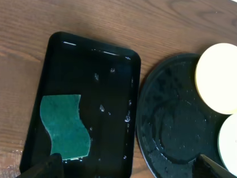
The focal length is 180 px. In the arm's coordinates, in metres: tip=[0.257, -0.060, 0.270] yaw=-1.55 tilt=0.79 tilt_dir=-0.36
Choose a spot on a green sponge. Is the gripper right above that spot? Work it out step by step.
Green sponge: pixel (64, 127)
Spot straight below the gripper: (77, 152)
Gap right in the picture: about -0.026 m
Gap up in the picture: about 0.046 m
Picture right, in the arm's axes = (cos(yaw), sin(yaw)) = (cos(-1.55), sin(-1.55)) = (0.021, -1.000)
Picture up, in the arm's axes = (-sin(yaw), cos(yaw)) = (1.000, 0.021)
Move = gap right * picture right + gap up * picture up = -0.026 * (0.021, -1.000) + 0.046 * (1.000, 0.021) = (0.045, 0.027) m
New position = tip + move = (0.257, -0.060) + (0.045, 0.027) = (0.302, -0.033) m
Length of the move = sqrt(0.045^2 + 0.027^2) = 0.052 m
Lined up (within 0.02 m)? 0.052 >= 0.02, so no
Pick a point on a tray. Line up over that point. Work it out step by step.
Tray: pixel (173, 127)
Spot straight below the gripper: (77, 152)
Gap right in the picture: about 0.213 m
Gap up in the picture: about 0.055 m
Picture right, in the arm's axes = (cos(yaw), sin(yaw)) = (cos(-1.55), sin(-1.55)) = (0.021, -1.000)
Picture up, in the arm's axes = (-sin(yaw), cos(yaw)) = (1.000, 0.021)
Move = gap right * picture right + gap up * picture up = 0.213 * (0.021, -1.000) + 0.055 * (1.000, 0.021) = (0.059, -0.212) m
New position = tip + move = (0.257, -0.060) + (0.059, -0.212) = (0.316, -0.272) m
Length of the move = sqrt(0.059^2 + (-0.212)^2) = 0.220 m
Already lined up (within 0.02 m)? 0.220 >= 0.02, so no
